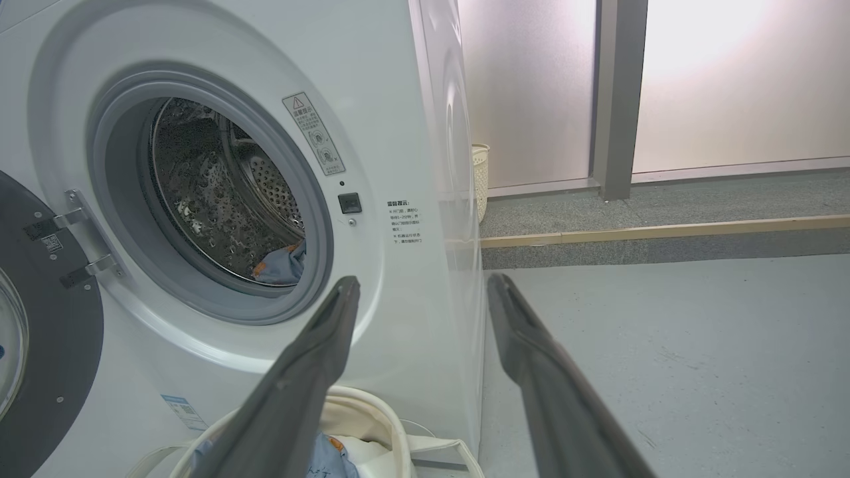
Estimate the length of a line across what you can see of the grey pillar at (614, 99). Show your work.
True size ≈ 13.1 cm
Edges: (595, 98), (639, 101)
Size in the image = √((639 − 595)² + (101 − 98)²) = 44 px
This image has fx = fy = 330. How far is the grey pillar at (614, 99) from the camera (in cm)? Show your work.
Distance from the camera = focal length × true size ÷ size in the image = 330 × 13.1 ÷ 44 = 98.2 cm
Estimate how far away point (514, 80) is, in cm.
112.0
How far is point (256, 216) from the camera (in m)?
0.759
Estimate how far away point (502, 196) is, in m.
1.229
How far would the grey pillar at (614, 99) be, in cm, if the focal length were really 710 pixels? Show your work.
Distance from the camera = focal length × true size ÷ size in the image = 710 × 13.1 ÷ 44 = 211.4 cm
